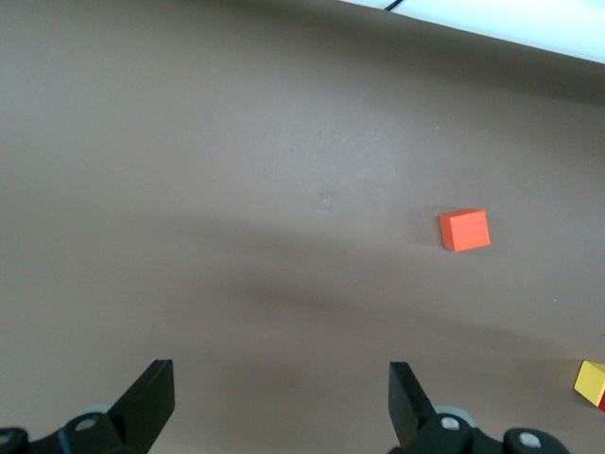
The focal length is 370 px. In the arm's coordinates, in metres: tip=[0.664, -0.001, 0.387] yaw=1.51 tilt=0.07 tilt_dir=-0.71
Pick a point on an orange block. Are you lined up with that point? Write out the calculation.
Orange block: pixel (465, 231)
Going straight down, the gripper lands at: (309, 235)
Offset right in the image ≈ 0.212 m
Offset up in the image ≈ 0.009 m
Image right, in the arm's axes = (cos(yaw), sin(yaw)) = (cos(1.51), sin(1.51)) = (0.061, 0.998)
Image up, in the arm's axes = (-sin(yaw), cos(yaw)) = (-0.998, 0.061)
Move = offset right × image right + offset up × image up = 0.212 × (0.061, 0.998) + 0.009 × (-0.998, 0.061) = (0.004, 0.212) m
Target = tip + move = (0.664, -0.001) + (0.004, 0.212) = (0.668, 0.211) m
Length of the move = √(0.004² + 0.212²) = 0.212 m
Lined up (within 0.02 m)? 0.212 ≥ 0.02, so no
